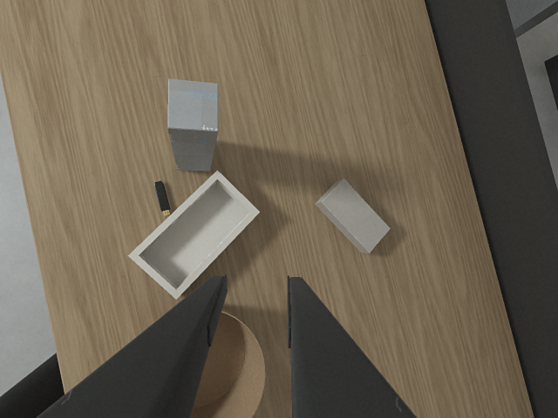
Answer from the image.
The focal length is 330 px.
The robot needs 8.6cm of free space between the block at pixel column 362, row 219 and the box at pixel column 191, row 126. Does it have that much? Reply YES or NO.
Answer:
YES
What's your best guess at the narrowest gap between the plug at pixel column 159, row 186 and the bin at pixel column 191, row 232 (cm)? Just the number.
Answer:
0.5
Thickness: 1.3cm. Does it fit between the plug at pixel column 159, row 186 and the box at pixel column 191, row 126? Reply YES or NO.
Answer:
YES
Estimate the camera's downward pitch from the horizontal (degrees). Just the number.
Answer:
75
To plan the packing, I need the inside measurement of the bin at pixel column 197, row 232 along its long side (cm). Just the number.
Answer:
14.0
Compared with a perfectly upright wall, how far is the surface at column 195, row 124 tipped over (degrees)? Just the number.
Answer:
88
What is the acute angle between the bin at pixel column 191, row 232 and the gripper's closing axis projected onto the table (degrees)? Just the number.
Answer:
48
